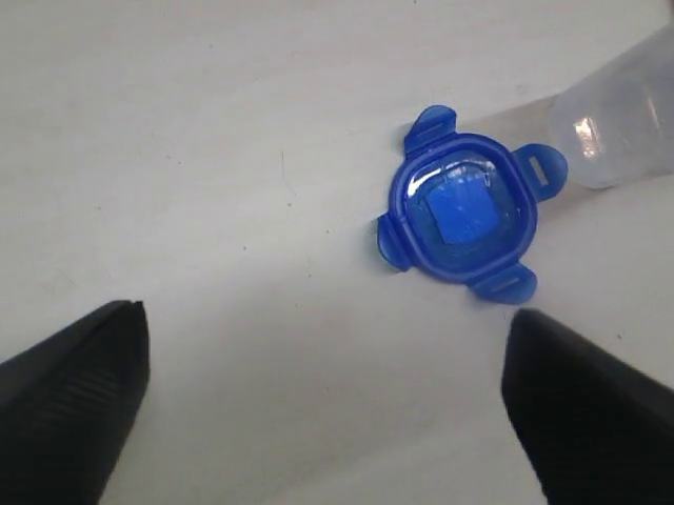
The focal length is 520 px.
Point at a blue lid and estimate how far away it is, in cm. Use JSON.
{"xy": [459, 220], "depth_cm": 30.4}
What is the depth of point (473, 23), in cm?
31.9
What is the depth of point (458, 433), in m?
0.293
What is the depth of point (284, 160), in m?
0.295
